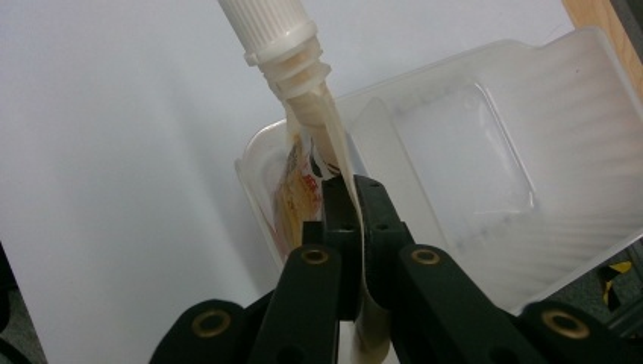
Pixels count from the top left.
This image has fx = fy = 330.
Q: what is distance of the tray at (484, 143) to the camera
A. 27.7 cm
B. 48.5 cm
C. 84.7 cm
A: A
Q: Looking at this photo, what's the depth of the point at (38, 38)?
A. 12.9 cm
B. 22.4 cm
C. 68.1 cm
D. 39.1 cm
A: B
Q: Give the 3D distance separating the tray at (484, 143) and the point at (69, 56).
A. 17.1 cm
B. 32.1 cm
A: B
Q: Can you tell if the point at (116, 247) is closer to the camera than the point at (520, 28)?
A. No
B. Yes
A: B
Q: what is distance of the point at (408, 237) to the camera
A. 4.0 cm
B. 8.1 cm
A: B
Q: The point at (172, 109) or the point at (475, 78): which one is nearer the camera?
A. the point at (172, 109)
B. the point at (475, 78)
A: A
